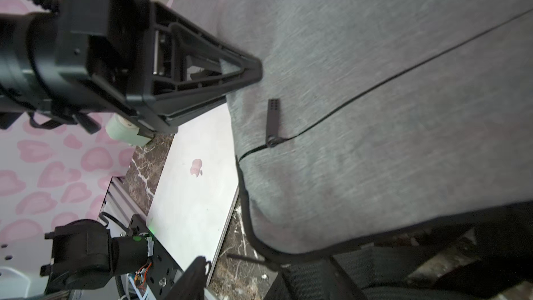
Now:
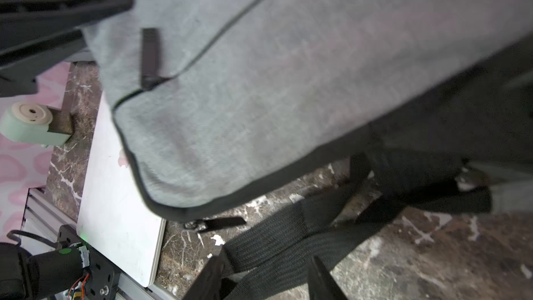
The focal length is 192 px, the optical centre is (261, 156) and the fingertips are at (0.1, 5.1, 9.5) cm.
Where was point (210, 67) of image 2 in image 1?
[323, 134]
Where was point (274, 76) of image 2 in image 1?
[389, 147]
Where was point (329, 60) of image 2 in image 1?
[452, 139]
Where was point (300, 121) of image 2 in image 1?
[416, 187]
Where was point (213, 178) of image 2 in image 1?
[311, 229]
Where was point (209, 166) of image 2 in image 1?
[309, 217]
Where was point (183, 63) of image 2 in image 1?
[299, 128]
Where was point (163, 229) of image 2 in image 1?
[222, 239]
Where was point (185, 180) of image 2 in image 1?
[286, 225]
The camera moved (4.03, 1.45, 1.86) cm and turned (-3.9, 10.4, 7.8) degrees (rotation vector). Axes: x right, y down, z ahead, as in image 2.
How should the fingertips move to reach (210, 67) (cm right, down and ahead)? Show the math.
In image 1: (323, 134)
Lens distortion: small
With the camera's turn undone = (323, 134) rotated by (3.9, -10.4, -7.8) degrees = (283, 116)
Shift in x = 283 - 210 = 73 px
Pixels from centre = 283 - 261 = 22 px
Depth = (focal length × move right - pixels from centre × move ahead) / shift = (192 × 4.03 - 22 × 1.86) / 73 = (773.76 - 40.92) / 73 = 732.84 / 73 = 10.0 cm
Right of the camera ≈ -2.7 cm
Down from the camera ≈ -4.4 cm
From the fingertips = (right, down, depth) - fingertips = (-2.7, -4.4, 10.0) - (0.1, 5.1, 9.5) = (-2.8, -9.5, 0.5) cm
If I closed now, would that point be between the fingertips? no
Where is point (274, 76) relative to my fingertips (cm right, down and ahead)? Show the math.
In image 1: (389, 147)
Lens distortion: small
With the camera's turn undone = (389, 147) rotated by (3.9, -10.4, -7.8) degrees = (342, 122)
Shift in x = 342 - 274 = 68 px
Pixels from centre = 342 - 261 = 81 px
Depth = (focal length × move right - pixels from centre × move ahead) / shift = (192 × 4.03 - 81 × 1.86) / 68 = (773.76 - 150.66) / 68 = 623.1 / 68 = 9.2 cm
Right of the camera ≈ 0.6 cm
Down from the camera ≈ -3.6 cm
From the fingertips = (right, down, depth) - fingertips = (0.6, -3.6, 9.2) - (0.1, 5.1, 9.5) = (0.5, -8.7, -0.3) cm
If I closed now, would that point be between the fingertips? no
